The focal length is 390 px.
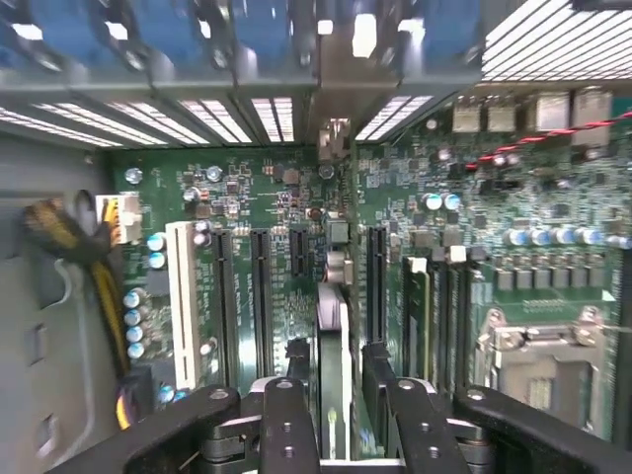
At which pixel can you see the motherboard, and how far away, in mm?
(286, 207), 206 mm

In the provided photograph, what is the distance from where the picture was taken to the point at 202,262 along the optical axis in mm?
206

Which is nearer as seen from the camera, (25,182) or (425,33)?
(425,33)

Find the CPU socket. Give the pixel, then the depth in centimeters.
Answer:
[539,365], 21.8 centimeters

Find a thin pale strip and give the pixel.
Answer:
(346,367)

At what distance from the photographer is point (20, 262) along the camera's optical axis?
14.2 centimetres

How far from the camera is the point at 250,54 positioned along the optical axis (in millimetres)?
93

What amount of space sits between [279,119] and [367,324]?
0.121m

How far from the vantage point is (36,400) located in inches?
5.89

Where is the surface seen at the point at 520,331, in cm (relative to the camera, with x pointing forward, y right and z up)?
(21.5, 11.5, -5.0)

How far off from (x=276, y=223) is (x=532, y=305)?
0.492 feet

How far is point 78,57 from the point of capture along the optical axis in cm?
8.9

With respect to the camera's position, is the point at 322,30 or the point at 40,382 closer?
the point at 322,30

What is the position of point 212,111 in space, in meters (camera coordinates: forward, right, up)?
(0.123, -0.032, 0.041)

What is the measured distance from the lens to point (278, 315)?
211 mm

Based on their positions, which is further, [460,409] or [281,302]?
[281,302]

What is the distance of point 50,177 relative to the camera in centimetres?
16.0

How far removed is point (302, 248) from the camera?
0.206m

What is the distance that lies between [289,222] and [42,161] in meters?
0.112

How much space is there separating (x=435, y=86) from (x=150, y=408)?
202mm
